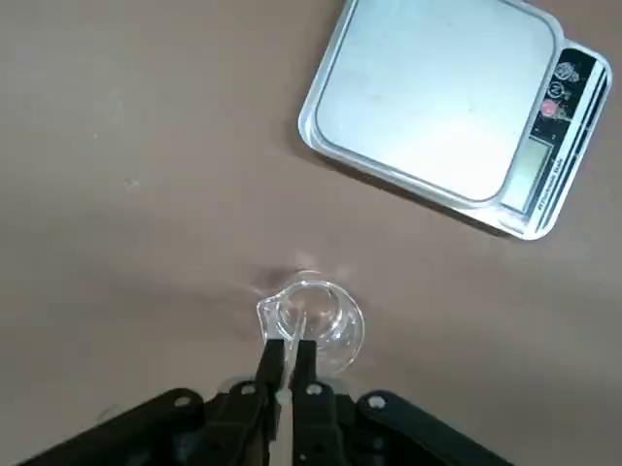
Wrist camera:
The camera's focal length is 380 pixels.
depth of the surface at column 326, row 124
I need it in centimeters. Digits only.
24.9
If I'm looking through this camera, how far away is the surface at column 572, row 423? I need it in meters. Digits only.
0.306
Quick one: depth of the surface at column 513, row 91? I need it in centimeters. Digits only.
25.6
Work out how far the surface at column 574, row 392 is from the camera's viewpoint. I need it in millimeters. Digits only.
304
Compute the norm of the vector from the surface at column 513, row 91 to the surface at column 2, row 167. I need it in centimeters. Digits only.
36.6
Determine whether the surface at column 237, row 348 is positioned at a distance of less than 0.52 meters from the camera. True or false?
true
